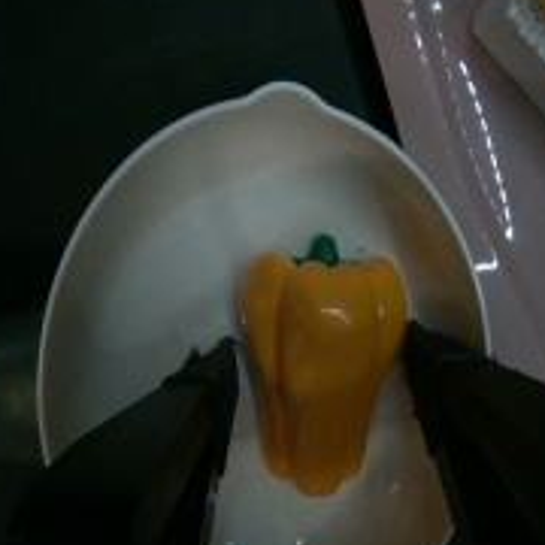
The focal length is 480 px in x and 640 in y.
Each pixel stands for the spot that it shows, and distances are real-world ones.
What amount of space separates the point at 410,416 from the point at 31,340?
104 millimetres

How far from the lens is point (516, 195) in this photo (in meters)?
0.140

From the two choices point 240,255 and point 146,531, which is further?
point 240,255

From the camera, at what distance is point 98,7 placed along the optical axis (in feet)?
0.424

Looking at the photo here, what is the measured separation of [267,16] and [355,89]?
0.093 ft

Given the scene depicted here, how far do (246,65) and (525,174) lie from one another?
86 mm

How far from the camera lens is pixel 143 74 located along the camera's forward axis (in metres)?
0.132

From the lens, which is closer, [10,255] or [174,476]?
[174,476]

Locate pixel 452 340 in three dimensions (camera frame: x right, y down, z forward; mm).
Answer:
(48, 14, 125)

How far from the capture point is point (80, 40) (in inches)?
5.12

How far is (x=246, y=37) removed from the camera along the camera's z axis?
132mm

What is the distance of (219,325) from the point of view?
5.36 inches

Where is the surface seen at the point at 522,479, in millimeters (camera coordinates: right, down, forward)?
(45, 28, 81)

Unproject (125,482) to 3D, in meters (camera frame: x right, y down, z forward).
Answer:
(-0.024, 0.026, 0.078)

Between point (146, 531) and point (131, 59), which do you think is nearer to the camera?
point (146, 531)

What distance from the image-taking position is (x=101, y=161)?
13.4cm

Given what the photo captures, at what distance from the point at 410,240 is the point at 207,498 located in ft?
0.236

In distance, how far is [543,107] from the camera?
0.131 meters

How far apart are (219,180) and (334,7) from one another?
4.8 centimetres

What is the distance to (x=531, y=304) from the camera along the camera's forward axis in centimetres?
14.4

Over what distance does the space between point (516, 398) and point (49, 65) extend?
0.425 ft
